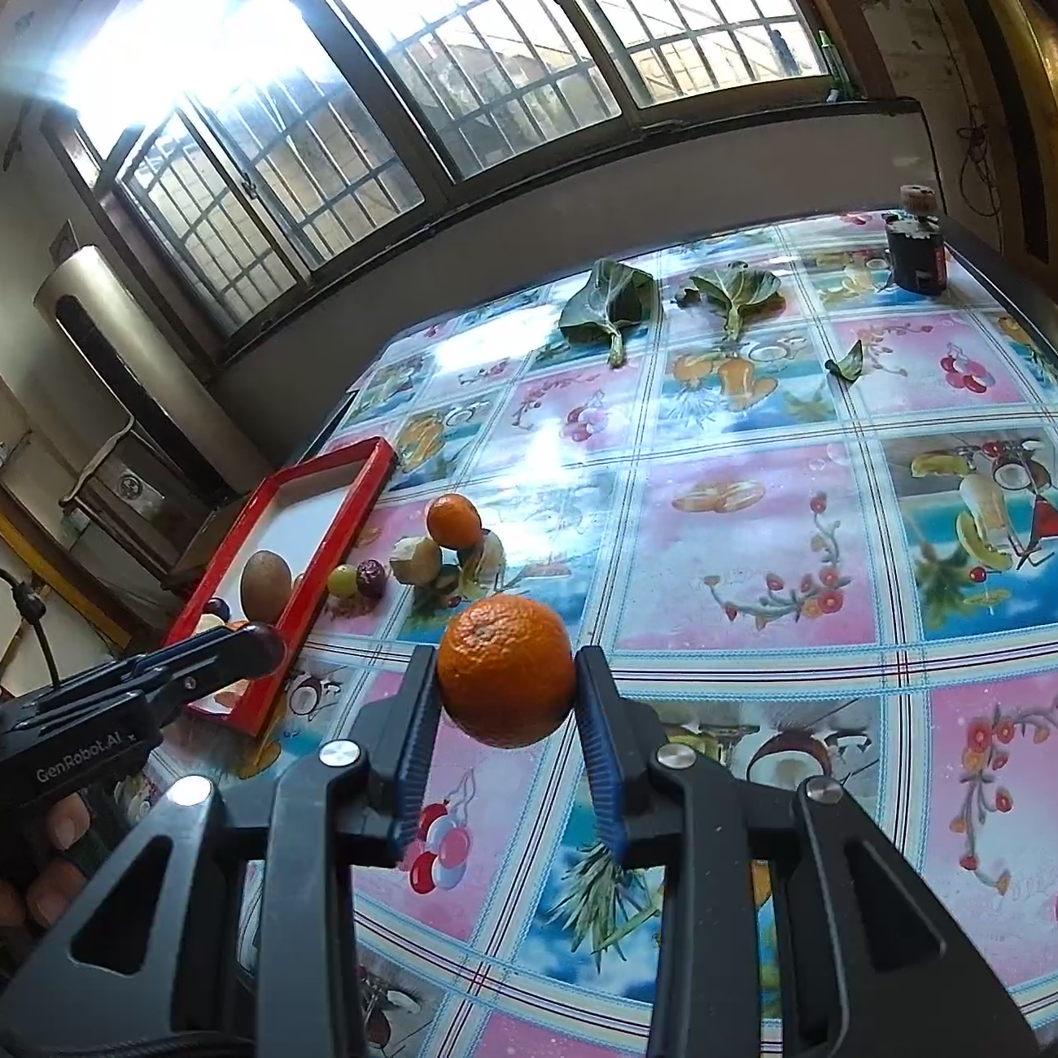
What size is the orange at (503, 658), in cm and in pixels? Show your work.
True span ≈ 3.4 cm
Edge pixels: (494, 595), (517, 747)
Span in pixels = sqrt((517 - 494)^2 + (747 - 595)^2) = 154 px
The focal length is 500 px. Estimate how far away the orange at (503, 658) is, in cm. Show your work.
Depth = focal length * true span / span in pixels = 500 * 3.4 / 154 = 11.0 cm
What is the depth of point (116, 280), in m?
1.320
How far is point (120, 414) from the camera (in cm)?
147.9
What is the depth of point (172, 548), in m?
1.530
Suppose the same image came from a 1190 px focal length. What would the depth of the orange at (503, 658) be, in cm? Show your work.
Depth = focal length * true span / span in pixels = 1190 * 3.4 / 154 = 26.3 cm
